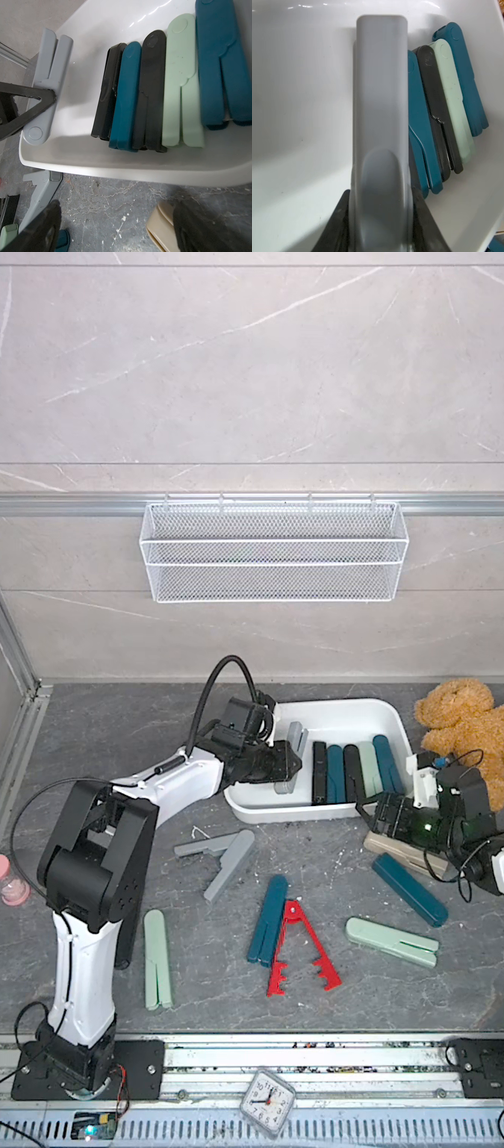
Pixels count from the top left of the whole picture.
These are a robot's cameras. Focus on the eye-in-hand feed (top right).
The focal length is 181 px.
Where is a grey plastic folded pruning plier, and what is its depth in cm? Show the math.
Pixel: (379, 91)
Edge pixels: (353, 142), (407, 141)
Span in pixels = √((407 - 353)² + (142 - 141)²) = 54 px
Actual span ≈ 2.1 cm
Distance = focal length · actual span / span in pixels = 181 · 2.1 / 54 = 7.0 cm
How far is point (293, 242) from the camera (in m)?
0.13
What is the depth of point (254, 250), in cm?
12.1
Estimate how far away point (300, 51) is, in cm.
14.8
